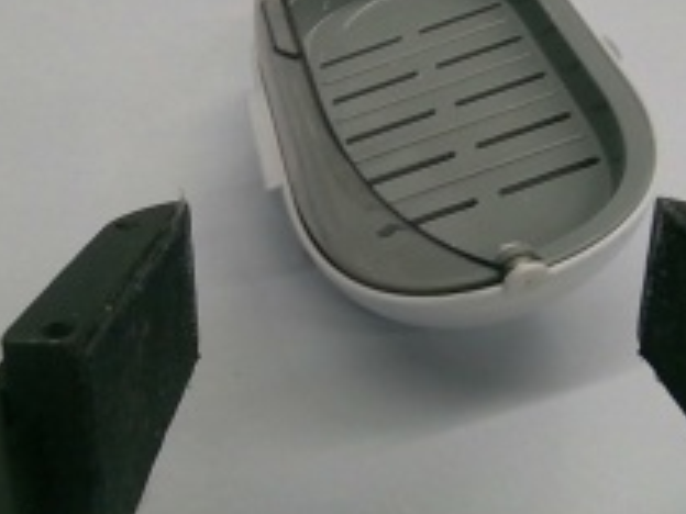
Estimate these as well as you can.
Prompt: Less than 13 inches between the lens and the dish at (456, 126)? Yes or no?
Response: Yes

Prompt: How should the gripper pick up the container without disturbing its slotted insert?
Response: Grip it gently by its outer sides.

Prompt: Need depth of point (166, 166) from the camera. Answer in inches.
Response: 8.8 inches

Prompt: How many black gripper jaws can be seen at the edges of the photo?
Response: There are two black gripper jaws.

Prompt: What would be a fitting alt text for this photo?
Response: A rounded grey and white container with a slotted tray sits on a pale surface between two black gripper jaws.

